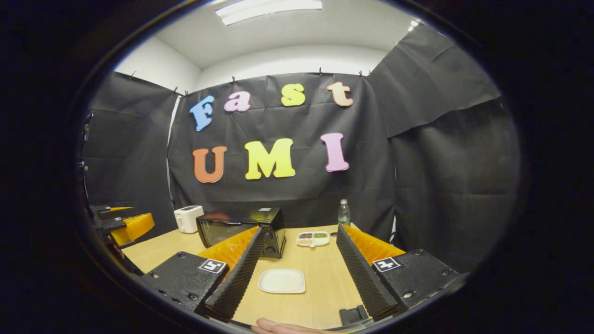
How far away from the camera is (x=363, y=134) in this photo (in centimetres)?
100.9

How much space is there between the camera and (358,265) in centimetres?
7.9

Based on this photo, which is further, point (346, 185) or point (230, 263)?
point (346, 185)

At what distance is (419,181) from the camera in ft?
2.123

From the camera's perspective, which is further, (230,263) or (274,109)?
(274,109)

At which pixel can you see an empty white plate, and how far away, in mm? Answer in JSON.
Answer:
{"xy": [281, 281], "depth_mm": 328}

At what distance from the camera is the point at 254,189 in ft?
3.323

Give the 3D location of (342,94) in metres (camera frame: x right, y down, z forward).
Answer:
(0.394, -0.748, 1.122)

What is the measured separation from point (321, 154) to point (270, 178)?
400mm

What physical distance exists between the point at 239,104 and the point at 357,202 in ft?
4.258

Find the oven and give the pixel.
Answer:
(242, 229)

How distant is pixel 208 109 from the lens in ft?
3.648

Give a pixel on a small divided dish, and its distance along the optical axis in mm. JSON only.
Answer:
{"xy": [313, 239], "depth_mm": 626}

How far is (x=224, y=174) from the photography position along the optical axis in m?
1.035

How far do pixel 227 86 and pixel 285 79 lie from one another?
0.592 meters

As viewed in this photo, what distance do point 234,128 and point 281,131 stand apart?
39.5cm

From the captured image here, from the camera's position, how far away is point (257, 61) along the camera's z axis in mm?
1350

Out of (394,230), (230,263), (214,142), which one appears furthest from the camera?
(214,142)

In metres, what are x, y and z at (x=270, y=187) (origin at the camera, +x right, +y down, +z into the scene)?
(-0.186, 0.139, 1.008)

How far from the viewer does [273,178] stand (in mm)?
1020
